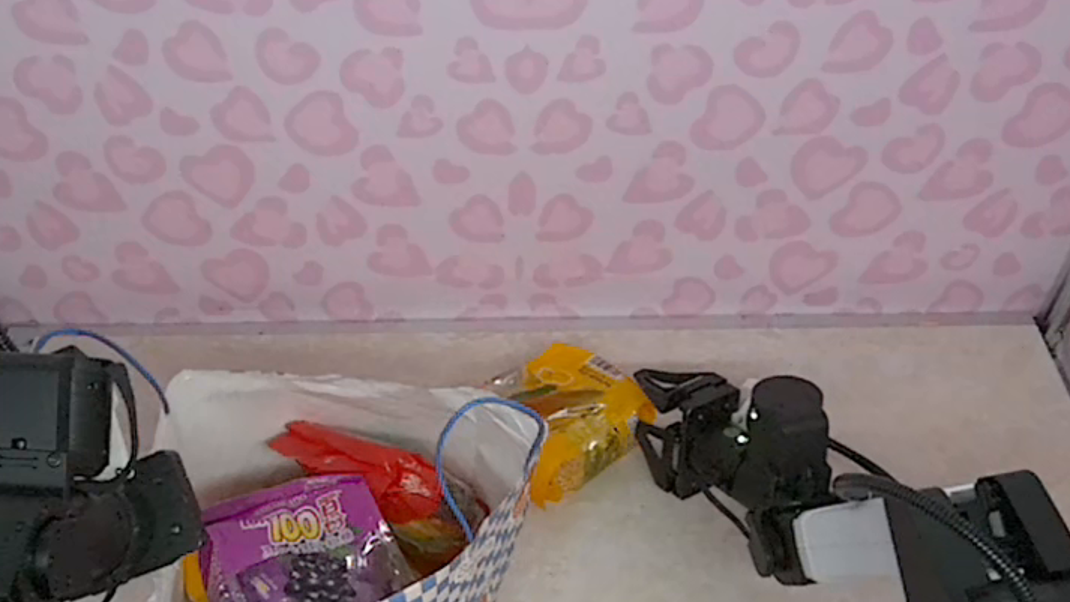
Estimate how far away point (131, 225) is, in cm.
115.3
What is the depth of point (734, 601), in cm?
100.1
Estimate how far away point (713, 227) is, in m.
1.17
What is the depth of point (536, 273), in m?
1.21
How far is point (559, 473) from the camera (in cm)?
104.2
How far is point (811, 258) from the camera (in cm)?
121.1
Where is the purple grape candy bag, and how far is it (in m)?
(285, 563), 0.779 m
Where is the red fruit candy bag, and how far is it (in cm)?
(410, 488), 86.2 cm
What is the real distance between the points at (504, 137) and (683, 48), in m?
0.18
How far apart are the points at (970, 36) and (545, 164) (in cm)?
39.9
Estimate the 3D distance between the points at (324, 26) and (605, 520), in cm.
51.9
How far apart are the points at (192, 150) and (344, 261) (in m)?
0.20
